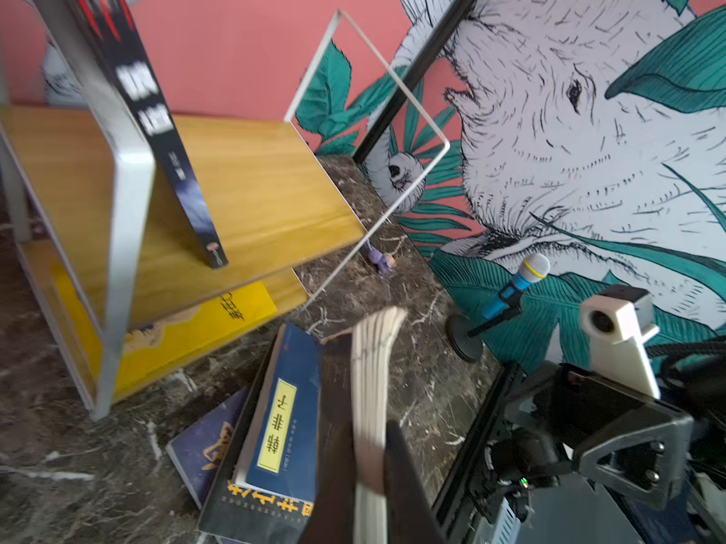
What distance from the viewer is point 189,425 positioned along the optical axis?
1.253ft

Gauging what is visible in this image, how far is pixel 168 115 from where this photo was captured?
0.444ft

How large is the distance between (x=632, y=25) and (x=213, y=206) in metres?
0.770

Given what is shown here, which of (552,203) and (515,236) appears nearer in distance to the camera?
(552,203)

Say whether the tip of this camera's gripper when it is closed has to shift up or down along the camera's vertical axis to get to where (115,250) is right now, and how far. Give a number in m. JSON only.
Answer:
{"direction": "up", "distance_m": 0.058}

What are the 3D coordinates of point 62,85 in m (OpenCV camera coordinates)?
(-0.380, -0.222, 0.389)

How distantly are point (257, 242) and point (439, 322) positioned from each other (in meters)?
0.555

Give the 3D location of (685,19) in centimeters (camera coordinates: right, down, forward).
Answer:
(54.9, -40.2, 49.3)

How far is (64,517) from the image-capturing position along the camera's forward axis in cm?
29.6

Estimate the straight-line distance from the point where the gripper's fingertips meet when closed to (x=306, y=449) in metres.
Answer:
0.337

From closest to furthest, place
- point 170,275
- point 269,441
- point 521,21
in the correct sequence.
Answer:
1. point 170,275
2. point 269,441
3. point 521,21

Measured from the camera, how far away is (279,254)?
318 millimetres

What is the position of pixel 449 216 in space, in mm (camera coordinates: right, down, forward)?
(248, -151, 860)

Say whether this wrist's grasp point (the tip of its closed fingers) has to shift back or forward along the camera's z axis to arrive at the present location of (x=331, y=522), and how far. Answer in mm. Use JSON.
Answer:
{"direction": "back", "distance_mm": 36}

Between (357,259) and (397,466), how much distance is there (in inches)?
24.98

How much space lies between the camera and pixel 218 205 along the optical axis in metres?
0.306

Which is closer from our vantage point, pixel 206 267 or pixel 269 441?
pixel 206 267

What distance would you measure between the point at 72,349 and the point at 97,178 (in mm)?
186

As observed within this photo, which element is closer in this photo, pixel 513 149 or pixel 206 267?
pixel 206 267

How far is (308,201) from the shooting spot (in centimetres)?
38.5

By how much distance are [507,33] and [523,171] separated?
28.2 centimetres

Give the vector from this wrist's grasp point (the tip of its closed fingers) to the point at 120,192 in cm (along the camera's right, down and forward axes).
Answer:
(-9.5, -7.7, 2.2)

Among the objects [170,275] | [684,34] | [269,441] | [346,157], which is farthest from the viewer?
[346,157]

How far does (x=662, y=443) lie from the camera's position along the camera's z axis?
22.0cm

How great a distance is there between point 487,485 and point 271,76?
2.674ft

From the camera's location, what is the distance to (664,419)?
218 mm

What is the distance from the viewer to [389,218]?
2.874 feet
